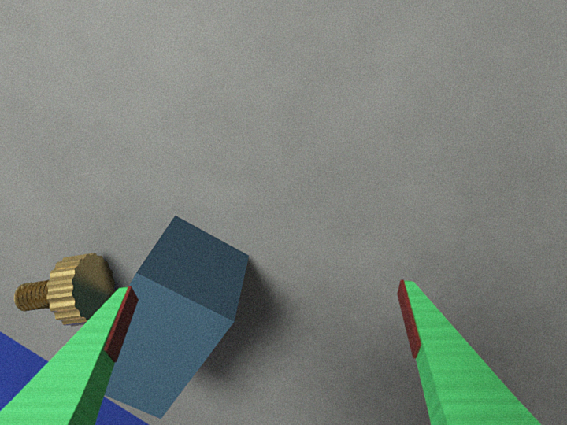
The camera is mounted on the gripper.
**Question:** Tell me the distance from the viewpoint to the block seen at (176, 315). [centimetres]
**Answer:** 21.0 centimetres

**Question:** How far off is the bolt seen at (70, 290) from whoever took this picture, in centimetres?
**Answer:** 23.7 centimetres

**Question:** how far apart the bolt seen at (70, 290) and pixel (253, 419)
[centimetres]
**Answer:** 21.0 centimetres

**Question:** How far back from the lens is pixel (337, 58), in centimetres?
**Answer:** 21.3 centimetres

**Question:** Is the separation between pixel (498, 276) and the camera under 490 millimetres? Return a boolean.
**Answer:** True

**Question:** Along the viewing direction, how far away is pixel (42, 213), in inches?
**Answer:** 10.4 inches

